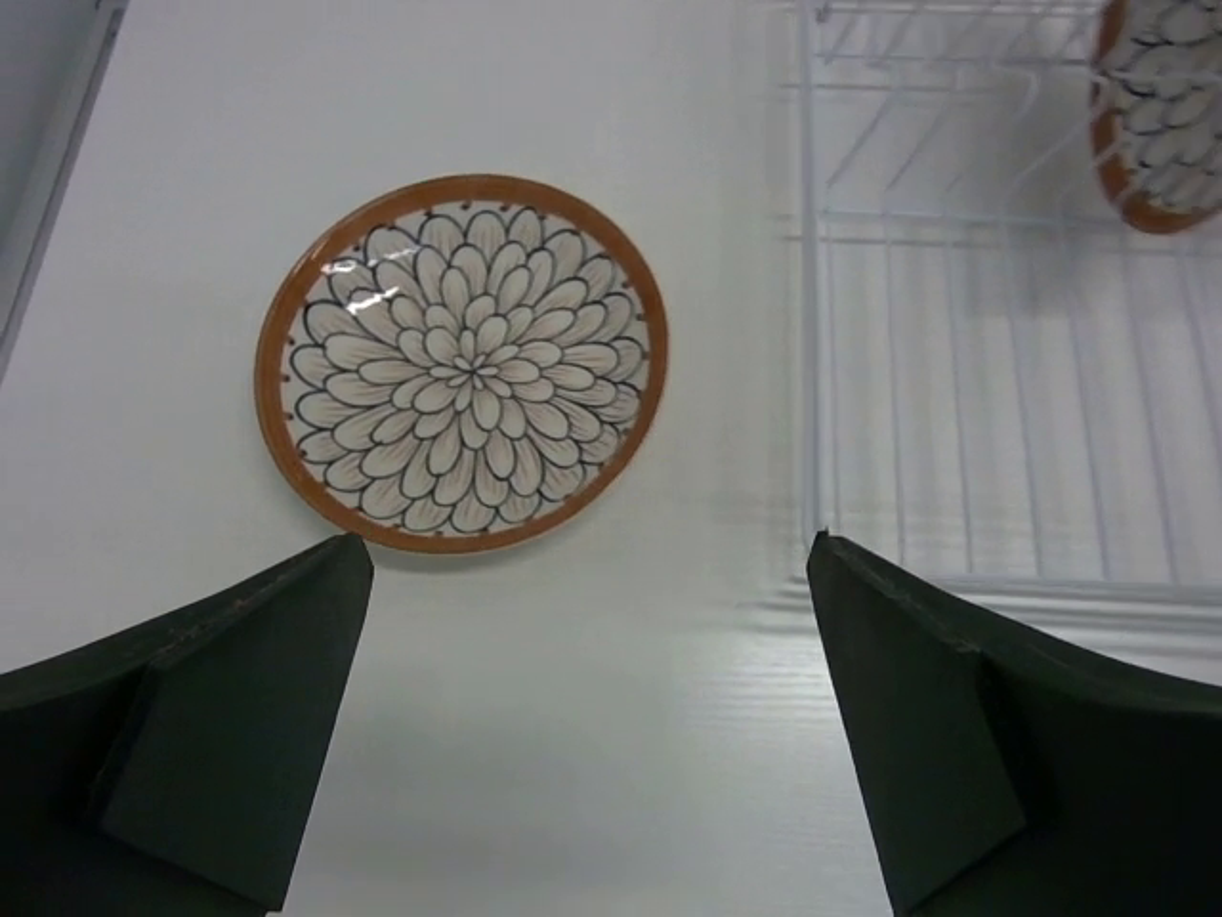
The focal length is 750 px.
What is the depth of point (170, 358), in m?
0.409
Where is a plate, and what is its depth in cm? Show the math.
Position in the image: (461, 363)
Endpoints: (256, 364), (665, 364)
Size in pixels = 665 - 256 = 409 px
Real size ≈ 20.2 cm
Depth = focal length · real size / size in pixels = 750 · 20.2 / 409 = 37.0 cm
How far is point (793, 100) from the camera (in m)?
0.453
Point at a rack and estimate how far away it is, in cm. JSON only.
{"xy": [1012, 362], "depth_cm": 39.0}
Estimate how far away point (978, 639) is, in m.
0.089
